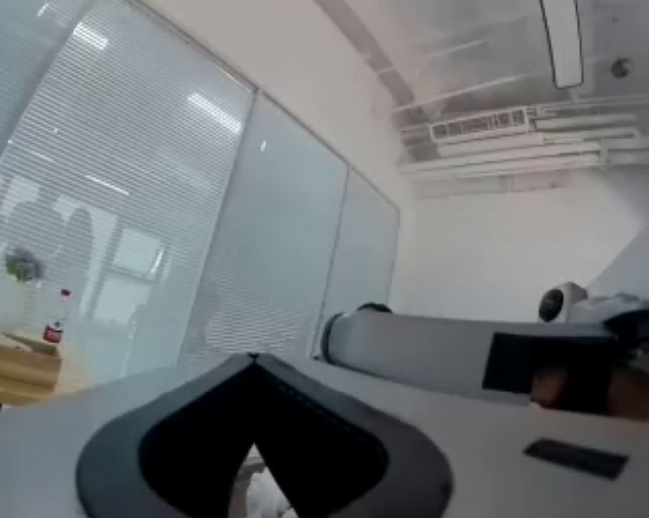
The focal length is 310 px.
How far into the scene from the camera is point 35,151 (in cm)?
81.5

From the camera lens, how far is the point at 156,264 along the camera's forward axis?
1.292m

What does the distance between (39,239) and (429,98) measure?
3.372 m

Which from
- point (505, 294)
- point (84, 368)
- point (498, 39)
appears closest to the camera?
point (84, 368)

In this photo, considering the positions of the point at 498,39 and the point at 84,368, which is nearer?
the point at 84,368

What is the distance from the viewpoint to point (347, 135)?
251.6cm

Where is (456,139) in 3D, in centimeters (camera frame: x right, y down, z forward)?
(130.1, -109.8, 280.8)

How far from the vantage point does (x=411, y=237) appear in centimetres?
338.6

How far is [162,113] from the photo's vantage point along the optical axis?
123.9 centimetres

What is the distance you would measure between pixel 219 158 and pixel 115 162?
22.48 inches

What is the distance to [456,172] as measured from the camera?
3098 millimetres

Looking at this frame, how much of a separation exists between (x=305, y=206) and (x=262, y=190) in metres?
0.409

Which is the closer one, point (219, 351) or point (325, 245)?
point (219, 351)

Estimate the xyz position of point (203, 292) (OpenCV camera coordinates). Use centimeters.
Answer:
(-60.9, 18.5, 149.2)

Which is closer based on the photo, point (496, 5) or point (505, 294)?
point (496, 5)

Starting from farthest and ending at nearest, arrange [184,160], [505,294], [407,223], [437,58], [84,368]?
[407,223], [505,294], [437,58], [184,160], [84,368]

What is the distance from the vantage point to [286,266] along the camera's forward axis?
77.81 inches

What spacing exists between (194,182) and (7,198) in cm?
86.7

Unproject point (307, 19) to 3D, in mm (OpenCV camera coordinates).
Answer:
(-56, -1913, 2037)

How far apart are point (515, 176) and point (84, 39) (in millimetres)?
3842

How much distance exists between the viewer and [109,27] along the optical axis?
94.8cm

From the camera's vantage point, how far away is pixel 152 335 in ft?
4.256

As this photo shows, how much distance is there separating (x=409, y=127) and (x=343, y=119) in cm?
128.8
